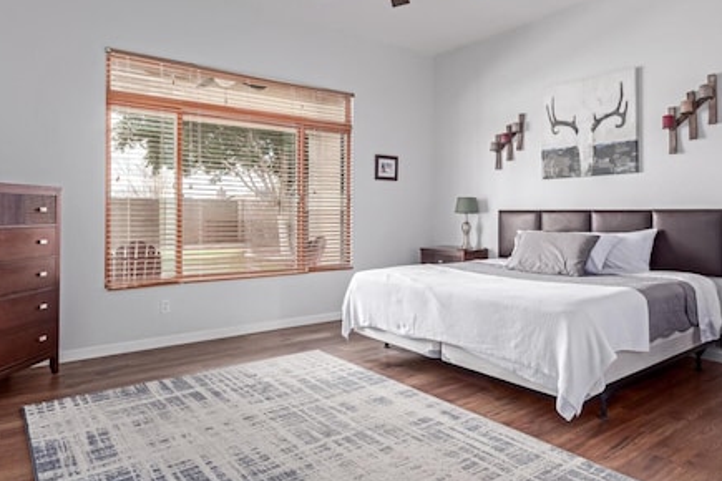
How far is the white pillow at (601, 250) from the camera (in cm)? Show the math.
Opposite edges: (609, 233), (592, 274)
Physical size ≈ 34.5 cm
Apparent size = √((609 − 592)² + (274 − 233)²) = 44 px
Focal length ≈ 520 px
Distance from the camera = focal length × physical size / apparent size = 520 × 34.5 / 44 = 407.7 cm
